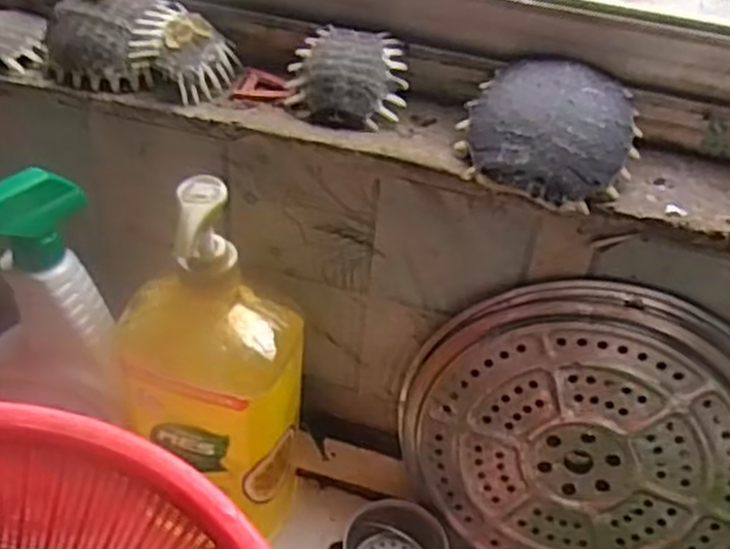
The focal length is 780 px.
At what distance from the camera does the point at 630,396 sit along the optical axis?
497 mm

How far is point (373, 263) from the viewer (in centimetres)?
51.9

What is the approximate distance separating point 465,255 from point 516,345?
0.226ft

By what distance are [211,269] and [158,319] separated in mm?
52

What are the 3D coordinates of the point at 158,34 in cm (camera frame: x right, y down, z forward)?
(-13.0, -15.1, 49.0)

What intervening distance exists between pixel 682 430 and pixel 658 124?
0.638 feet

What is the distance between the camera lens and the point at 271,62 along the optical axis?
52.9 centimetres

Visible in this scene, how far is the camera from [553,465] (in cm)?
53.7

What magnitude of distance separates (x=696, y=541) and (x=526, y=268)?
0.738 ft

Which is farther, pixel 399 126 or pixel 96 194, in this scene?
pixel 96 194

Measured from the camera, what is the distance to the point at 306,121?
1.593ft

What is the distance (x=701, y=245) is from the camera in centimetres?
43.8

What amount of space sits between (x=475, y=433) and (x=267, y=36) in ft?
1.007

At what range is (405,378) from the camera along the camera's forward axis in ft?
1.814

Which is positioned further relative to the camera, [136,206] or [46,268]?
[136,206]

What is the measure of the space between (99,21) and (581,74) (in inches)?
11.97

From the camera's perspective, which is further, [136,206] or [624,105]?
[136,206]

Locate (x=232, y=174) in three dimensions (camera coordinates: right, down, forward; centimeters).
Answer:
(-8.5, -6.4, 50.2)

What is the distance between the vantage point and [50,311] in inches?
20.22

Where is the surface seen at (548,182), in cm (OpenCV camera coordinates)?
(10.3, -5.2, 43.8)

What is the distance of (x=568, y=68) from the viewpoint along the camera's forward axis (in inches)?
18.40
